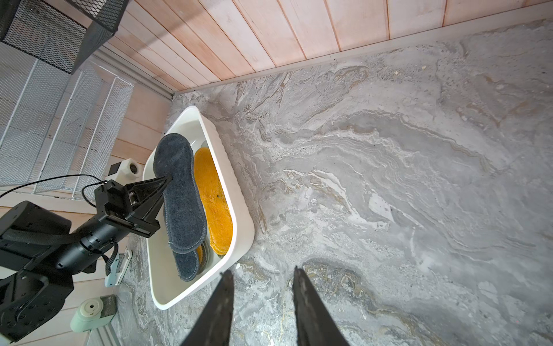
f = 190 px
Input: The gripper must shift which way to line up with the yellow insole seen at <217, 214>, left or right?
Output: left
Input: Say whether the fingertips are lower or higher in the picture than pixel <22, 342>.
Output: higher
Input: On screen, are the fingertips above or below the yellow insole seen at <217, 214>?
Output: below
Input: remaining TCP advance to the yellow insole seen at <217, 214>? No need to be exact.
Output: around 23 cm
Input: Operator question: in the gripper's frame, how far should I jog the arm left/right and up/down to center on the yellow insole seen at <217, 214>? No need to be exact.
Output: 9 cm left; 15 cm down
